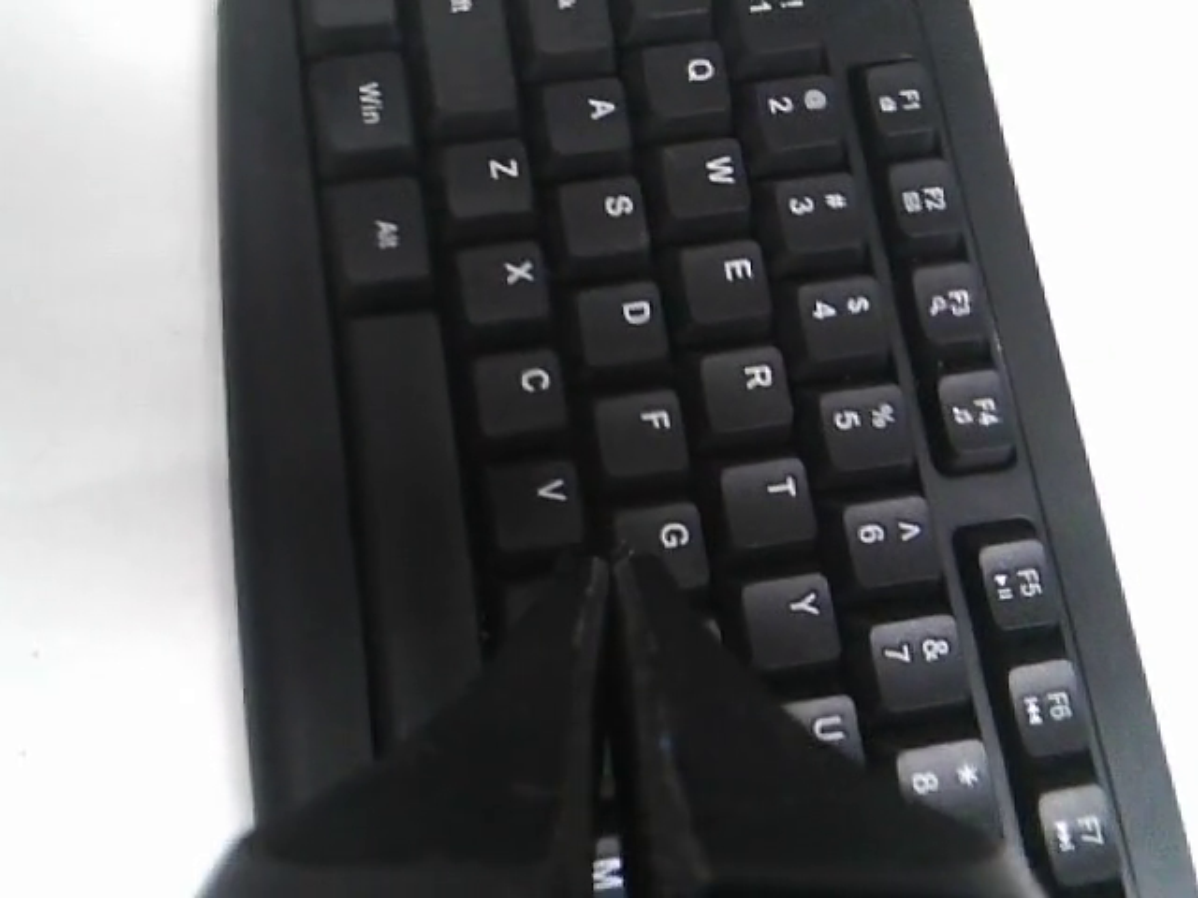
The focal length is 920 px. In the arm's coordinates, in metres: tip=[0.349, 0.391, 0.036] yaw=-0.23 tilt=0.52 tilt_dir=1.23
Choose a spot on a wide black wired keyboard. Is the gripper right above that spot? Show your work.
Wide black wired keyboard: at (637, 317)
Going straight down, the gripper lands at: (592, 650)
Gap right in the picture ≈ 0.007 m
Gap up in the picture ≈ 0.055 m
Picture right, in the arm's axes = (cos(yaw), sin(yaw)) = (cos(-0.23), sin(-0.23)) = (0.974, -0.228)
Picture up, in the arm's axes = (-sin(yaw), cos(yaw)) = (0.228, 0.974)
Move = gap right × picture right + gap up × picture up = 0.007 × (0.974, -0.228) + 0.055 × (0.228, 0.974) = (0.019, 0.052) m
Goal = tip + move = (0.349, 0.391) + (0.019, 0.052) = (0.368, 0.443) m
Distance to move = √(0.019² + 0.052²) = 0.055 m
Lined up (within 0.02 m)? 0.055 ≥ 0.02, so no
